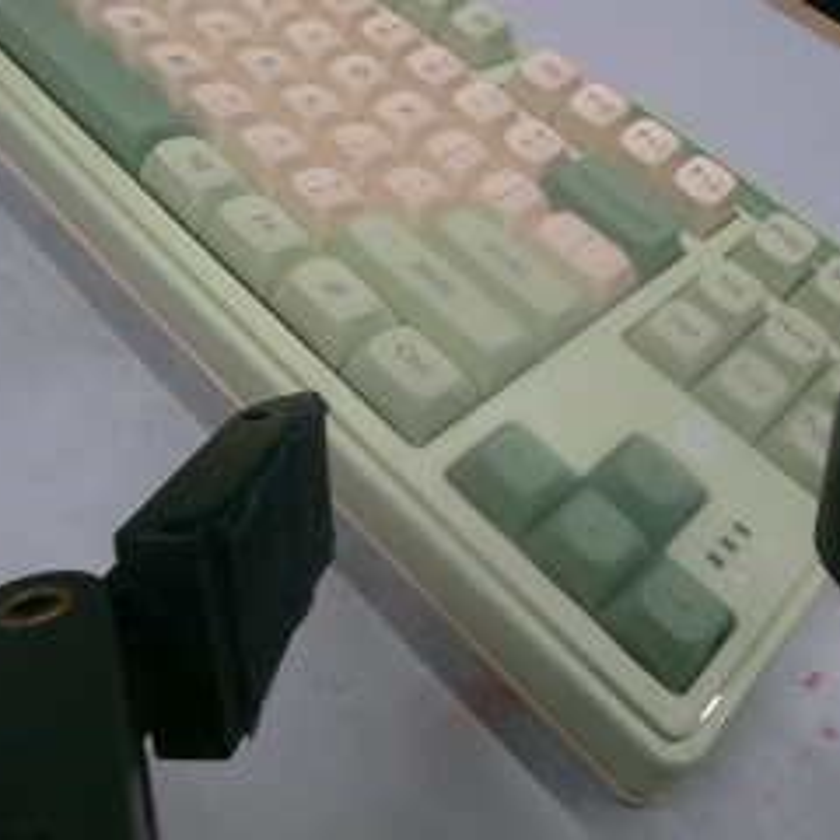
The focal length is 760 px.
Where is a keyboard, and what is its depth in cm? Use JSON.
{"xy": [421, 232], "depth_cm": 17.7}
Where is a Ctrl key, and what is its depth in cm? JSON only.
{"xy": [400, 376], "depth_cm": 14.7}
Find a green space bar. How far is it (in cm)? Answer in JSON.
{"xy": [106, 99], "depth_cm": 17.4}
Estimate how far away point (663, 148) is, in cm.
20.5
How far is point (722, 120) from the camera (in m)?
0.311
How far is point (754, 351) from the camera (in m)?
0.177
